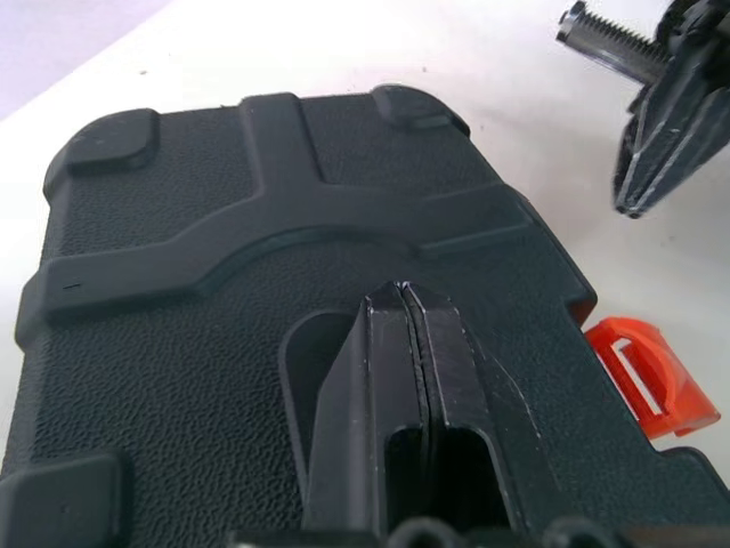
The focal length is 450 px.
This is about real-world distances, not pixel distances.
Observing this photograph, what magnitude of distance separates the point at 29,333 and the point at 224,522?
6.1 cm

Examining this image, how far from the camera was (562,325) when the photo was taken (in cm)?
10.6

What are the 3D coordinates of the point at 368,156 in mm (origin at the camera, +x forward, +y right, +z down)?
(137, 1, -38)

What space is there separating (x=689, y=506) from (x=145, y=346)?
0.364ft

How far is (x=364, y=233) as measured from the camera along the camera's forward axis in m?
0.115

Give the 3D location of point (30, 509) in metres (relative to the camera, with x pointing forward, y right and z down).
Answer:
(0.073, -0.055, 0.038)

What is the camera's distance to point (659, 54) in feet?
0.598

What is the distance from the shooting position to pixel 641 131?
154 mm

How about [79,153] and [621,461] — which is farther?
[79,153]

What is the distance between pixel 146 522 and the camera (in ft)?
0.238

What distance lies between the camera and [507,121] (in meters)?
0.251

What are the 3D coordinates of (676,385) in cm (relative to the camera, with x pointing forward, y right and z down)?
(11.2, 7.9, 2.7)

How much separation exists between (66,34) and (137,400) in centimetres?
29.9

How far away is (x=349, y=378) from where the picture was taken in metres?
0.068

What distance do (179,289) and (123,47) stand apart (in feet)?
0.820

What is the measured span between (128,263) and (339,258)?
0.049 meters

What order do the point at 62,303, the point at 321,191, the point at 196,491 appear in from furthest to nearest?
the point at 321,191 → the point at 62,303 → the point at 196,491

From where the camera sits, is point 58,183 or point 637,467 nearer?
point 637,467

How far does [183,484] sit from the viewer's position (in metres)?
0.076

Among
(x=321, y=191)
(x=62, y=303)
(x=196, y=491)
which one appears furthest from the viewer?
(x=321, y=191)

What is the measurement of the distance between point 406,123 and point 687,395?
111 mm

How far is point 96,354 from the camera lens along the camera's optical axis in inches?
3.62

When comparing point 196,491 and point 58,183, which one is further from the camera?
point 58,183
